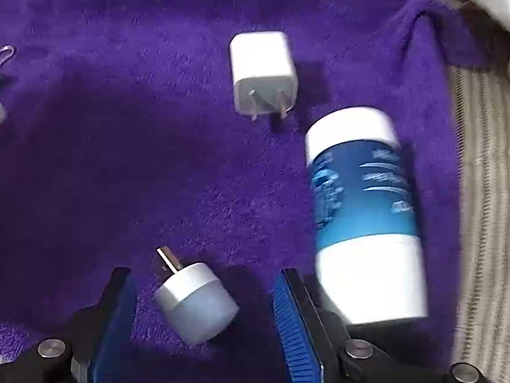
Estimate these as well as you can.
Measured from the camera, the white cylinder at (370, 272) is 9.9 cm away.
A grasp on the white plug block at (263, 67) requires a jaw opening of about 2.7 cm.
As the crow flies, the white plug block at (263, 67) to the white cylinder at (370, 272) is 9.5 cm.
